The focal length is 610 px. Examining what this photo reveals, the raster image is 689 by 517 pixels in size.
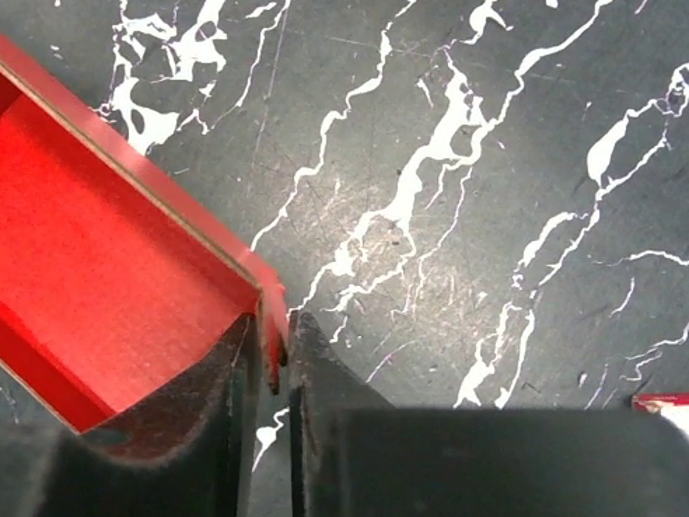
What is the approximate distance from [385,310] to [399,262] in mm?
18

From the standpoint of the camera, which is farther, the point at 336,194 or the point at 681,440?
the point at 336,194

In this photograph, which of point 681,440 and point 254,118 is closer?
point 681,440

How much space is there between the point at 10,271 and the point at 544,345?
0.20m

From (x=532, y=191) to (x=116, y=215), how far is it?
15.5cm

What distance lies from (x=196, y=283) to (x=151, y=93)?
0.244 ft

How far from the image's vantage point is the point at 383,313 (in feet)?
0.75

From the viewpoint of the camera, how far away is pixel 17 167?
0.21m

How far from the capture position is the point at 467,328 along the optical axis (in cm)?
23.0

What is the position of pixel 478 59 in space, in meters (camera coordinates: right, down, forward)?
(0.051, -0.076, 0.235)

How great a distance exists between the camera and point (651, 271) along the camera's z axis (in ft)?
0.77

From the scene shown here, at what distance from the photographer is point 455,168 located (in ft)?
0.76

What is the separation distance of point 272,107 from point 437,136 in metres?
0.06

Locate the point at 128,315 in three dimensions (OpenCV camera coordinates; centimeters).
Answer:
(-7.9, 2.1, 21.7)

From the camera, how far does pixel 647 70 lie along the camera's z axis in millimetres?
240

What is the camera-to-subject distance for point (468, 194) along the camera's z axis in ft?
0.76

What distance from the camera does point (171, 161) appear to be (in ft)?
0.73

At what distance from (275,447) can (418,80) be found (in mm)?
147

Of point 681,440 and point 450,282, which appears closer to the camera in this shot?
point 681,440

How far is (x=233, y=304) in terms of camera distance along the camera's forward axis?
0.22 meters

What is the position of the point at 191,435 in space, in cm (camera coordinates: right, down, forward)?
(-1.8, 2.1, 7.2)
